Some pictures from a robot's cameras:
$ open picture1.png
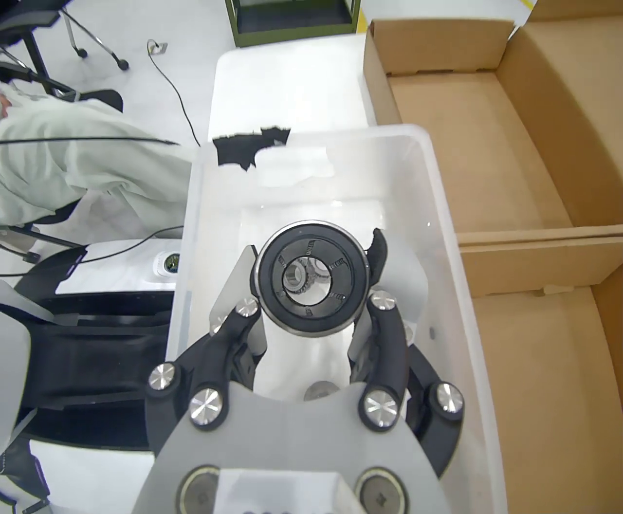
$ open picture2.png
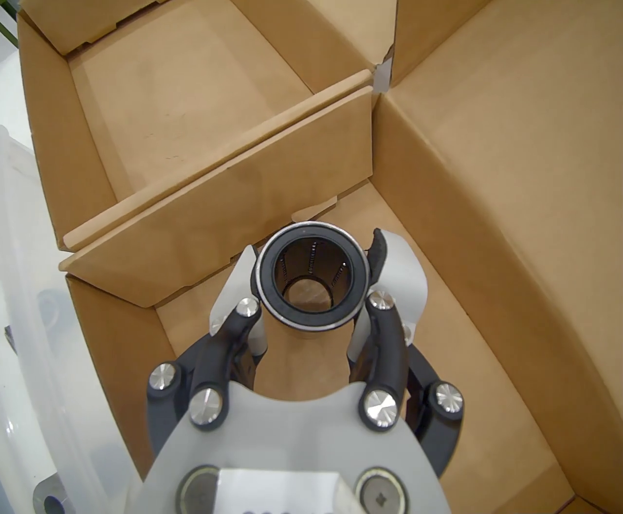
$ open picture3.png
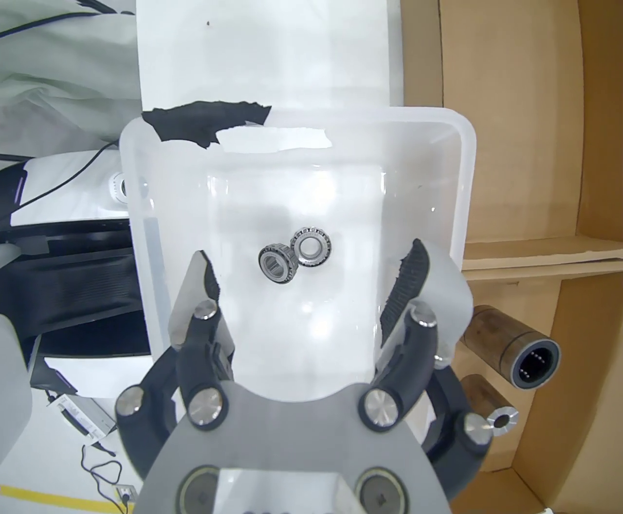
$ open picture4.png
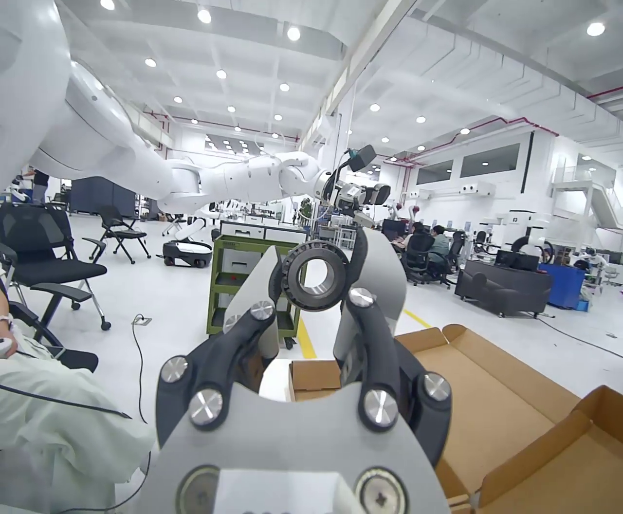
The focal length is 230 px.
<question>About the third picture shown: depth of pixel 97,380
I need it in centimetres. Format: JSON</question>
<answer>{"result_cm": 51.5}</answer>
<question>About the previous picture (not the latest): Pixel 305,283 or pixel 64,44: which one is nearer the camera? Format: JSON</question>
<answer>{"result": "pixel 305,283"}</answer>
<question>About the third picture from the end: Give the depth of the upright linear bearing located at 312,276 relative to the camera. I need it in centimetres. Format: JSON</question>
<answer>{"result_cm": 14.9}</answer>
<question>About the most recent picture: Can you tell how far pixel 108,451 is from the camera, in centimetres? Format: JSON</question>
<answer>{"result_cm": 48.9}</answer>
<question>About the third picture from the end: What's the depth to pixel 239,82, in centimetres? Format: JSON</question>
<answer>{"result_cm": 21.9}</answer>
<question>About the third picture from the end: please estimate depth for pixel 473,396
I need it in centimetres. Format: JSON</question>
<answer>{"result_cm": 15.3}</answer>
